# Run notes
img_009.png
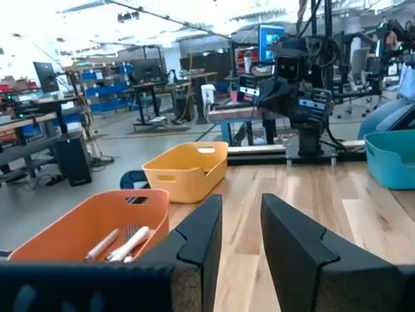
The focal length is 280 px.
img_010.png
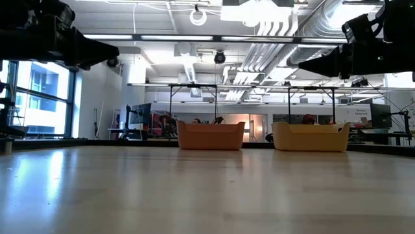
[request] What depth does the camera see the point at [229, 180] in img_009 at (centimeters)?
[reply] 67
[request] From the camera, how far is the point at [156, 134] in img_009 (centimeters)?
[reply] 539
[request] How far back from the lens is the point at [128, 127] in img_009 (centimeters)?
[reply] 620
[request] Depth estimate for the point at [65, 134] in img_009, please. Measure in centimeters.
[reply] 374
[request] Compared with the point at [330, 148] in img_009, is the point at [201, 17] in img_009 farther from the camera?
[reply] yep
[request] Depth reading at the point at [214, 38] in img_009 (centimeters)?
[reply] 518
